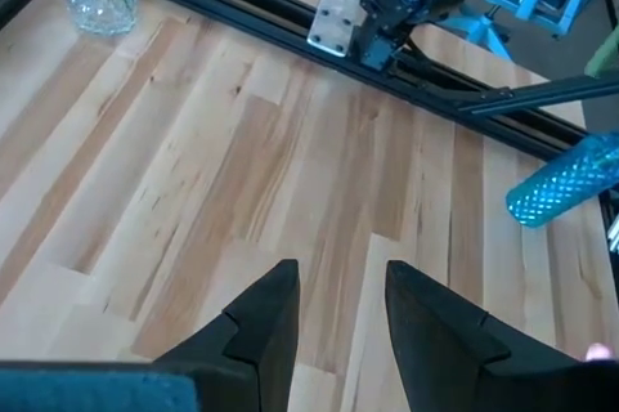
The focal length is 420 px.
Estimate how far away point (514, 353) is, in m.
0.06
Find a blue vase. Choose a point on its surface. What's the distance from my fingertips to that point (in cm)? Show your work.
Where the fingertips would meet: at (347, 282), depth ≈ 11.0 cm
Blue vase: at (591, 168), depth ≈ 41.3 cm
Forward = object depth - fingertip depth = 41.3 - 11.0 = 30.3 cm
Right of the fingertips ≈ 27.2 cm
Down from the fingertips ≈ -6.1 cm
Straight-line distance = √(forward² + right² + down²) = √(30.3² + 27.2² + (-6.1)²) = 41.2 cm
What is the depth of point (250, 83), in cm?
46.7
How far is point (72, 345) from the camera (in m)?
0.30
